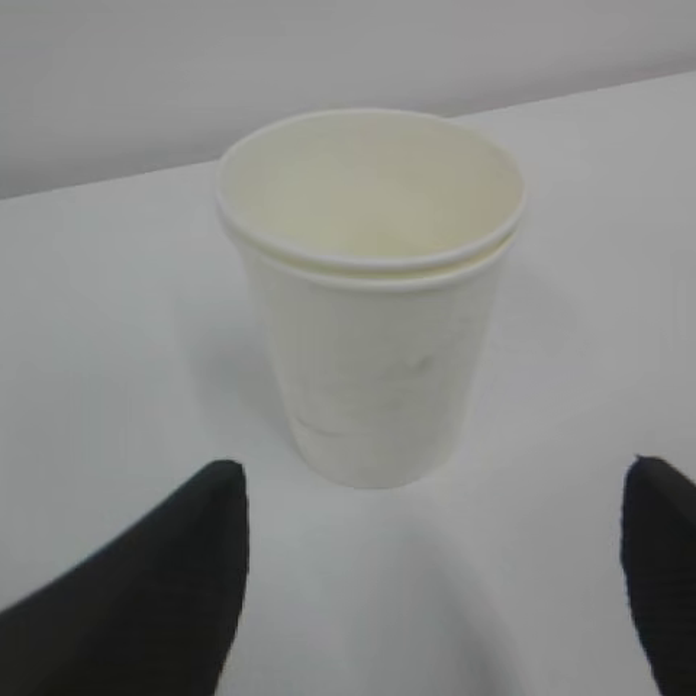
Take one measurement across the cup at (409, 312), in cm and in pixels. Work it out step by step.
True span ~ 10.1 cm
Opposite edges: (342, 110), (453, 445)
Span in pixels = sqrt((453 - 342)**2 + (445 - 110)**2) = 353 px
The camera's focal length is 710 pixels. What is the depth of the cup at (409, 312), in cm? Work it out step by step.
Distance = focal length * true span / span in pixels = 710 * 10.1 / 353 = 20.3 cm
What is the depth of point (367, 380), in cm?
17.2
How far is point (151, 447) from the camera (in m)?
0.218
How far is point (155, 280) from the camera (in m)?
0.281
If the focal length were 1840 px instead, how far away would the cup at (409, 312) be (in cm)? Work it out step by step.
Distance = focal length * true span / span in pixels = 1840 * 10.1 / 353 = 52.6 cm
